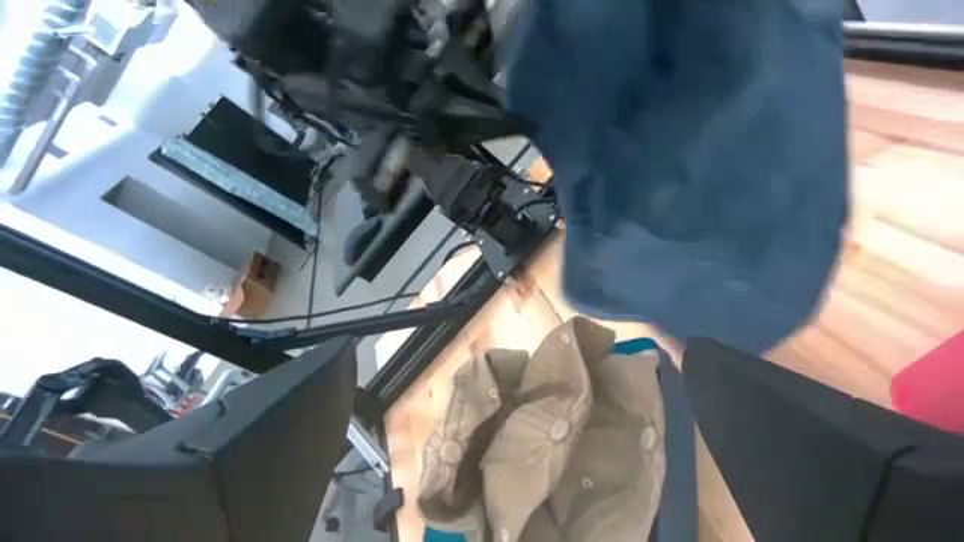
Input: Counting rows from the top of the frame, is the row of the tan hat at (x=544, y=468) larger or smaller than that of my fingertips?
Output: The row number is larger for the tan hat at (x=544, y=468).
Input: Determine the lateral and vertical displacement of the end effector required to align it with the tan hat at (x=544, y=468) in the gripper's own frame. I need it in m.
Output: The sideways and vertical offset from the gripper's axis to the tan hat at (x=544, y=468) is 0.035 m right and 0.184 m down.
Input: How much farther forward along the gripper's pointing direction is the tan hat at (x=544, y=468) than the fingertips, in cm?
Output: Projected onto the approach axis, the distance from the fingertips to the tan hat at (x=544, y=468) comes to 16.7 cm.
